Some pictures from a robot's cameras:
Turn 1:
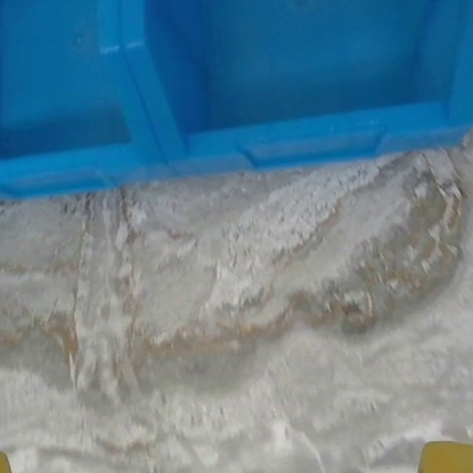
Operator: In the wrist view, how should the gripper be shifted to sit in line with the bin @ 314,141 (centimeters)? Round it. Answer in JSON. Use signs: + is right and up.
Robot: {"right_cm": 5, "up_cm": 2}
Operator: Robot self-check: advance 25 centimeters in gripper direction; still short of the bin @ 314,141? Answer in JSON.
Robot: {"value": false}
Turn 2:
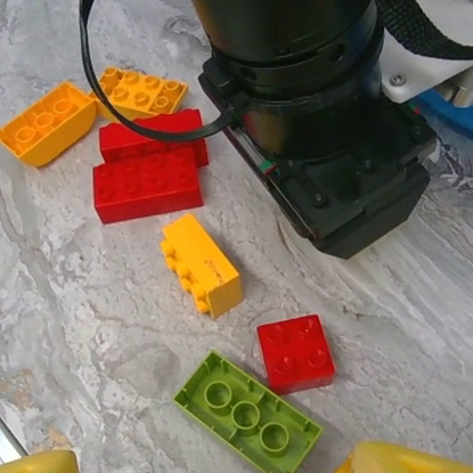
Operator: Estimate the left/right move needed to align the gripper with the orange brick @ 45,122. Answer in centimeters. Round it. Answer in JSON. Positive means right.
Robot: {"right_cm": -11}
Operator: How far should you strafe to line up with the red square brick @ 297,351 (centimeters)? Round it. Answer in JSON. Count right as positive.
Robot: {"right_cm": 4}
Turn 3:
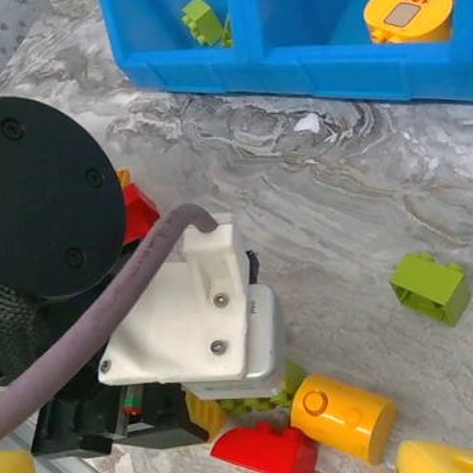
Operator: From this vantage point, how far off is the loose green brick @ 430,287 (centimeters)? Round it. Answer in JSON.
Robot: {"value_cm": 26}
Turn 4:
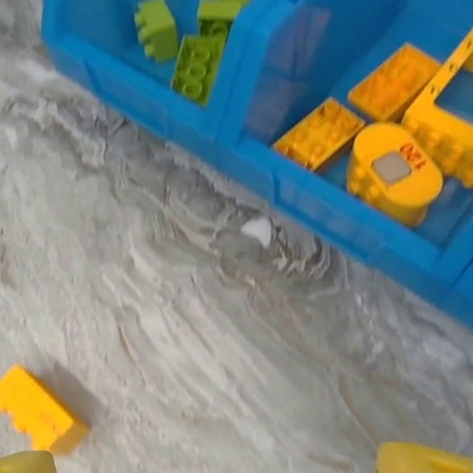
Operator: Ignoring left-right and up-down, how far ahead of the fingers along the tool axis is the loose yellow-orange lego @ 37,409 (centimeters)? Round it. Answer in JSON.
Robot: {"value_cm": 14}
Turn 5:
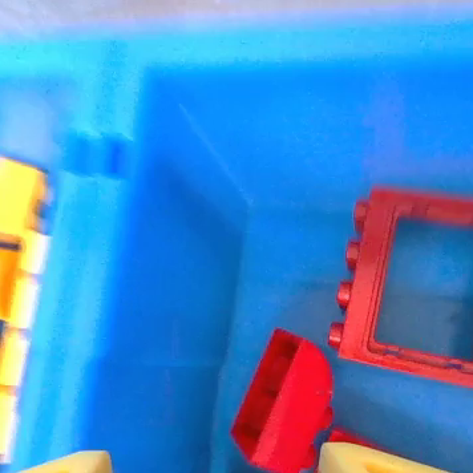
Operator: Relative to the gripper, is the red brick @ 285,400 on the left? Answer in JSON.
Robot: {"value": false}
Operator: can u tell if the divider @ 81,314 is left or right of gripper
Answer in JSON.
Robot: {"value": "left"}
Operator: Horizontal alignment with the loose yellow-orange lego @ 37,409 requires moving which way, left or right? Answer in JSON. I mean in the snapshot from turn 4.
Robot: {"value": "left"}
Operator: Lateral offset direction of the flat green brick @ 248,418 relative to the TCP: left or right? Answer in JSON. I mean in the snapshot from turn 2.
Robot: {"value": "right"}
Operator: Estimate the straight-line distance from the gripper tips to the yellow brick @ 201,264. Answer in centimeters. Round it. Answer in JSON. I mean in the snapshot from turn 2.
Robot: {"value_cm": 18}
